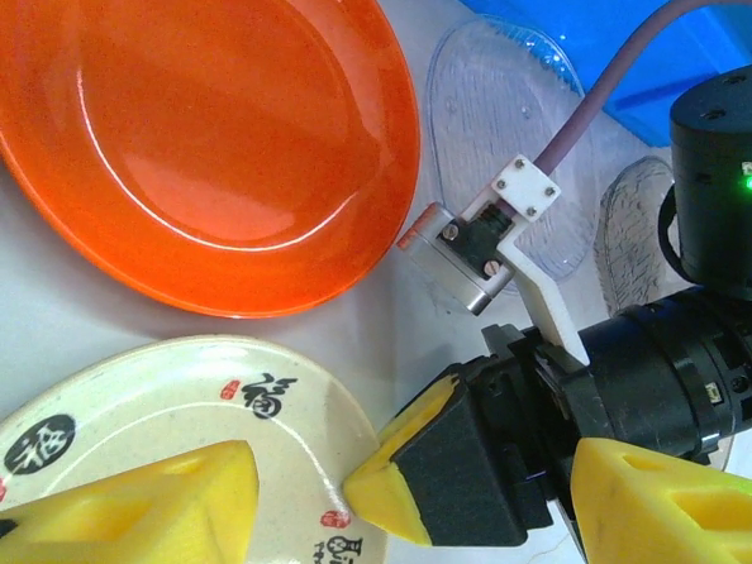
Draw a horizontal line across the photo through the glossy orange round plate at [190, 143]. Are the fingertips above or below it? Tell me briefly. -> In the photo, the fingertips are below the glossy orange round plate at [190, 143].
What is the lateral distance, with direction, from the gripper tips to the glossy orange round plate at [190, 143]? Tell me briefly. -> Looks like 7.4 cm to the left.
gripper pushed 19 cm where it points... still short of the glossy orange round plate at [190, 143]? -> No
